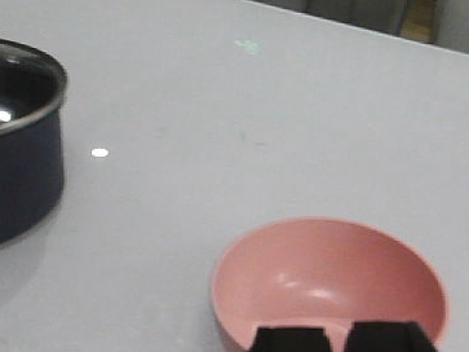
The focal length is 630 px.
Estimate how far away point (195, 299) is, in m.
0.412
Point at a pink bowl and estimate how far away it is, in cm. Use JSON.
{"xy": [308, 272], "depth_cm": 40.7}
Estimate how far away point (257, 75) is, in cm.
72.3
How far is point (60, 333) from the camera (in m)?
0.376
